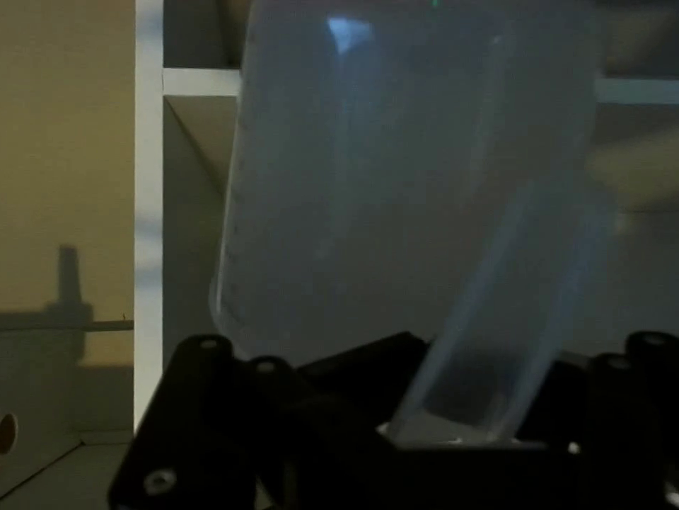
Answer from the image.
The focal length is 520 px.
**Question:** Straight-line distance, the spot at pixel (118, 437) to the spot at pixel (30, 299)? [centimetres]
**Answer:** 19.7 cm

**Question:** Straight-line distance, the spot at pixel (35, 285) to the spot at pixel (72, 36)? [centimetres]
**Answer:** 30.8 cm

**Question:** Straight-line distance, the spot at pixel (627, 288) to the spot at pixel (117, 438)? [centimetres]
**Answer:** 62.7 cm

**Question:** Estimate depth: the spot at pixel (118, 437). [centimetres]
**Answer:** 57.6 cm

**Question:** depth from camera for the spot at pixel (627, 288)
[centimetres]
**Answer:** 64.6 cm

